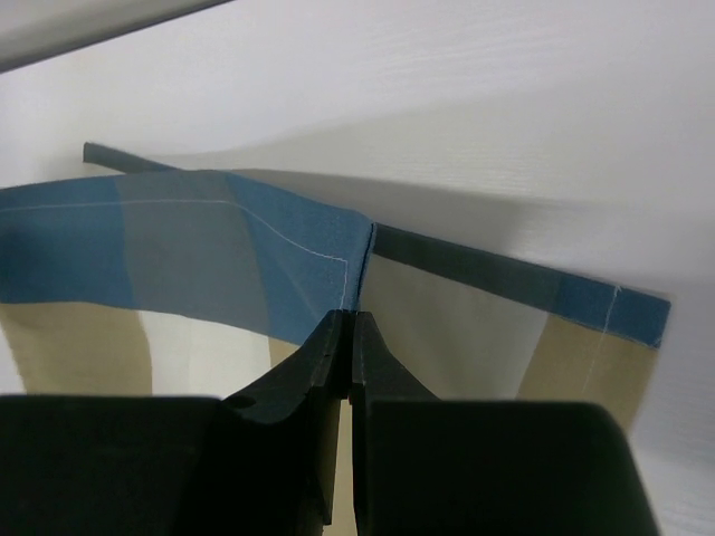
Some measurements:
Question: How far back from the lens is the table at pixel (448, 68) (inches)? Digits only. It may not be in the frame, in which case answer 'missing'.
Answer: 9

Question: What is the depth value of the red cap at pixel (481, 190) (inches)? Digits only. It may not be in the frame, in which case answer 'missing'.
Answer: missing

